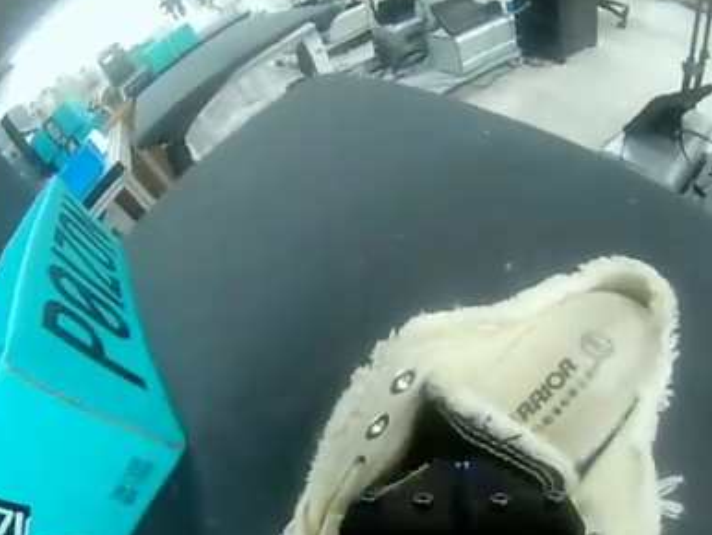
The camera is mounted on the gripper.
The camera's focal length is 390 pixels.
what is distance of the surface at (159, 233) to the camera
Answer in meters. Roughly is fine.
0.46 m
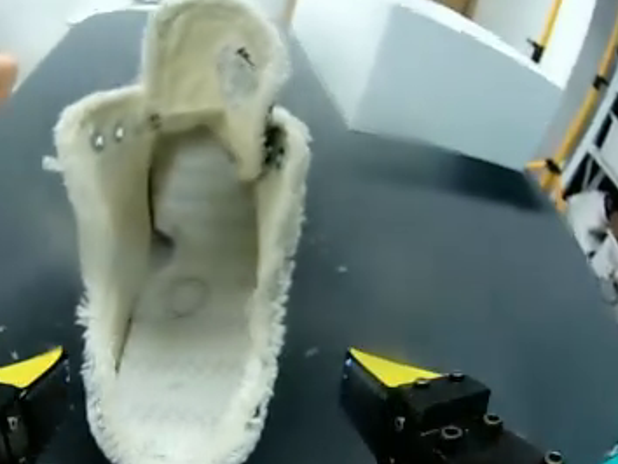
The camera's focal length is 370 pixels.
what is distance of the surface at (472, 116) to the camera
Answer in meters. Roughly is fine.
0.39 m
